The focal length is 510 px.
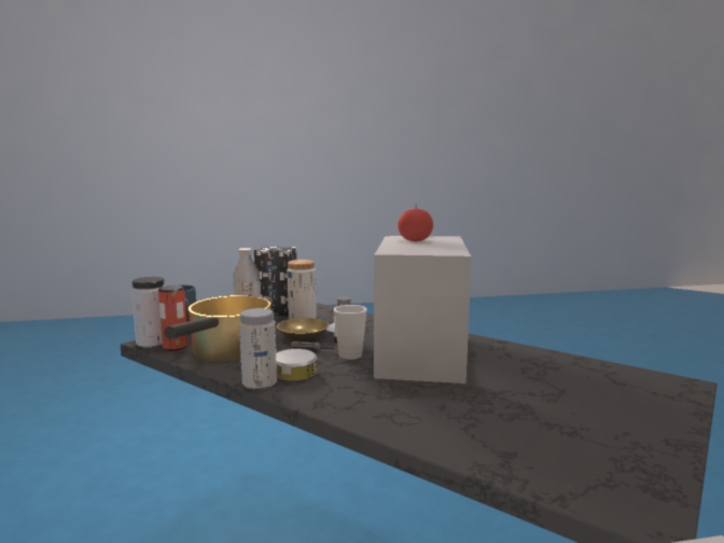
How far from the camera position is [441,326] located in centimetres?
90.5

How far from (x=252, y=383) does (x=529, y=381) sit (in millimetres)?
494

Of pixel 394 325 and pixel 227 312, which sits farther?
pixel 227 312

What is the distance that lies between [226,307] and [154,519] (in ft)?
2.726

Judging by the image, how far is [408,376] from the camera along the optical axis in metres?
0.931

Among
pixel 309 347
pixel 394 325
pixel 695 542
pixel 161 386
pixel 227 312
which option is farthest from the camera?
pixel 161 386

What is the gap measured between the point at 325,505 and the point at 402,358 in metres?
0.913

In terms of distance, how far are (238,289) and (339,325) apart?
0.319m

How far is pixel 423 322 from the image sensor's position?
908 millimetres

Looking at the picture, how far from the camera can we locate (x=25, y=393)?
2370mm

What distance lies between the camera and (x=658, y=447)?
71.6 cm

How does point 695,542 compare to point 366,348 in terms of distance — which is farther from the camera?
point 366,348

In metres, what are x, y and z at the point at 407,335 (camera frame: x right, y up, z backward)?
(0.081, -0.116, -0.916)

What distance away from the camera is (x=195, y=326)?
89.8 cm

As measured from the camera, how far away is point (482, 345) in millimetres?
1120

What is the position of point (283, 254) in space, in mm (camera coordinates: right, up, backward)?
(-201, 41, -1299)

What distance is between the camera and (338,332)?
3.369 ft

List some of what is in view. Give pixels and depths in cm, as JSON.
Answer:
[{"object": "jar", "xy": [147, 311], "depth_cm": 106.8}, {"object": "box", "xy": [275, 276], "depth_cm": 131.5}]
